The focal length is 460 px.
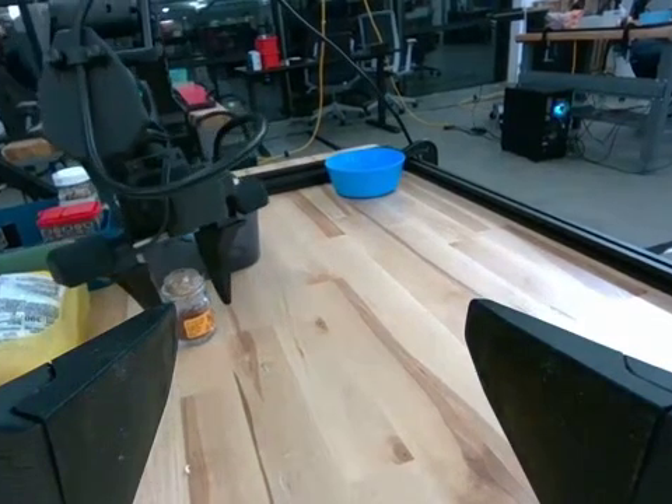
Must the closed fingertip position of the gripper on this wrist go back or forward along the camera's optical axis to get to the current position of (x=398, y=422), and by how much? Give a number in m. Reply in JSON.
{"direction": "forward", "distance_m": 0.193}

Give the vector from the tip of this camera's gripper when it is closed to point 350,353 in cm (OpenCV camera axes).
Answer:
(1.1, 6.3, 25.8)

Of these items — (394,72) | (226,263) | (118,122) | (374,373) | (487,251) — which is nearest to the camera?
(118,122)

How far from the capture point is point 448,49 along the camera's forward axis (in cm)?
471.7

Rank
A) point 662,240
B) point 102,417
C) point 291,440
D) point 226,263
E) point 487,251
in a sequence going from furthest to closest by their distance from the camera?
1. point 662,240
2. point 487,251
3. point 226,263
4. point 291,440
5. point 102,417

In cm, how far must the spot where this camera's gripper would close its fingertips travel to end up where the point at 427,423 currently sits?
22.1

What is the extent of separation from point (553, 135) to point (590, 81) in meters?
0.375

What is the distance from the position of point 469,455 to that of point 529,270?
0.235 metres

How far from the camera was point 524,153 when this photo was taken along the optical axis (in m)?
3.369

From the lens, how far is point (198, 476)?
0.886ft

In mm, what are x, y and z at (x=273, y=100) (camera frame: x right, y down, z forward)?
(-584, -1405, 4178)

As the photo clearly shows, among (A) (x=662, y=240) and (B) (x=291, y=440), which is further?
(A) (x=662, y=240)

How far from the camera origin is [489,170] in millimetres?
3297

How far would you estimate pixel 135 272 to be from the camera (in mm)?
330

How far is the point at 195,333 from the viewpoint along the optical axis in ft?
1.249

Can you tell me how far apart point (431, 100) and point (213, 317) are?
4796 mm

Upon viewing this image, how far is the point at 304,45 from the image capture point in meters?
3.856

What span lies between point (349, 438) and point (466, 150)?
3.741m

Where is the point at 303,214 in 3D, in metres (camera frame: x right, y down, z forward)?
(-0.048, -0.052, 0.643)

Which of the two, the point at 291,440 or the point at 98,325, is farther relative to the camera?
the point at 98,325

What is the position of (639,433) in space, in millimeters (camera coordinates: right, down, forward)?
(44, 27, 71)

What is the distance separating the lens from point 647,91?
2839 millimetres

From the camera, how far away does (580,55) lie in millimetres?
3363

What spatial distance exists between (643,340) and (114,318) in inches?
17.90

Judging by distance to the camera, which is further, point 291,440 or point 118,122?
point 291,440

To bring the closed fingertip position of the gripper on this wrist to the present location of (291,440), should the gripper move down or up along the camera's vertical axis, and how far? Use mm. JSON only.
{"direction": "down", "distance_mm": 103}

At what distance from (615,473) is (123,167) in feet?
0.943
